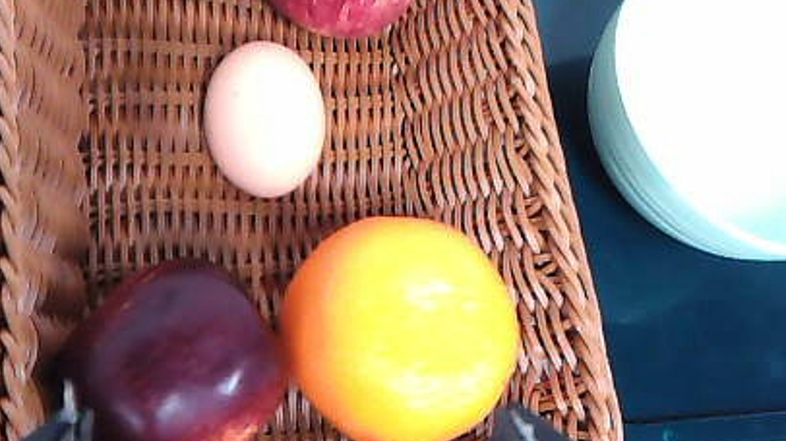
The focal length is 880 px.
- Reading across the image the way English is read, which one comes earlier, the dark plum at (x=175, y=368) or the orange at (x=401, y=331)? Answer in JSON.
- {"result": "the dark plum"}
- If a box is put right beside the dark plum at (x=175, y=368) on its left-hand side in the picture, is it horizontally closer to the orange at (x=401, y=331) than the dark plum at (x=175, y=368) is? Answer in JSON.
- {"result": "no"}
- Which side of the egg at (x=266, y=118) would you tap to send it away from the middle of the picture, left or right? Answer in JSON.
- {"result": "right"}
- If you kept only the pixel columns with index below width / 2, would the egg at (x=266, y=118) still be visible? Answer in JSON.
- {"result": "yes"}
